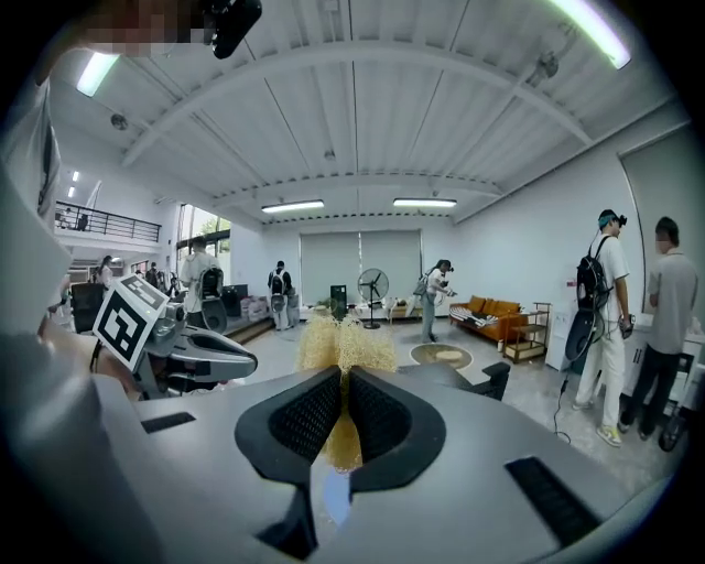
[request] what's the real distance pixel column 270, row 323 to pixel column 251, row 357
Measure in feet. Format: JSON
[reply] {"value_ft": 14}
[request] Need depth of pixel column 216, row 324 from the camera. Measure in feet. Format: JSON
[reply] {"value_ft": 5}
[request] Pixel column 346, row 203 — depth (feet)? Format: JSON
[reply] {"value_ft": 12}
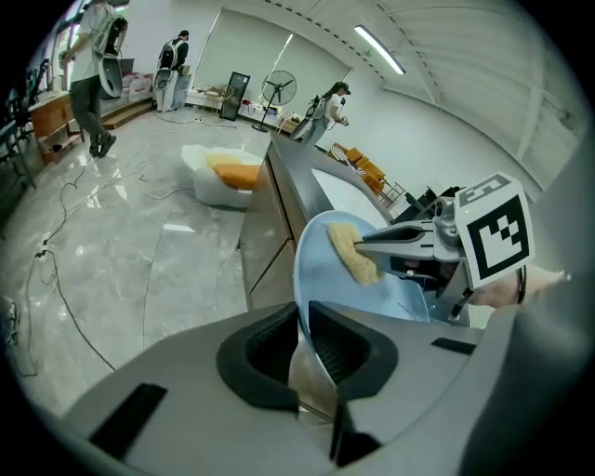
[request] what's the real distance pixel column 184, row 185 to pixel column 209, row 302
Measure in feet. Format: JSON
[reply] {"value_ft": 3}
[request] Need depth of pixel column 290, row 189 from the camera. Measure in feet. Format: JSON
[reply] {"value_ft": 1}
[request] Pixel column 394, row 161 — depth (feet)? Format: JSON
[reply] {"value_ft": 8}
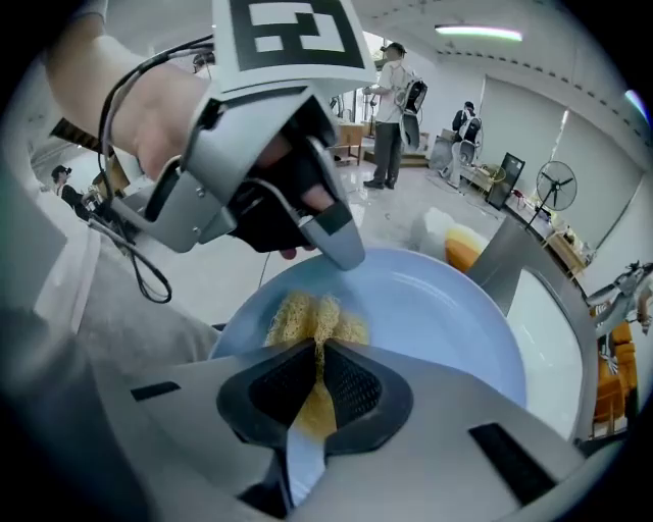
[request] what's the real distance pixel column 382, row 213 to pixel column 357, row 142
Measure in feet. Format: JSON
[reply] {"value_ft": 6}
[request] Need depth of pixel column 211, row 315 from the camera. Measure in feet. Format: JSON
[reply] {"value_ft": 3}
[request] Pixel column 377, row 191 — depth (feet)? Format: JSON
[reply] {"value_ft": 6}
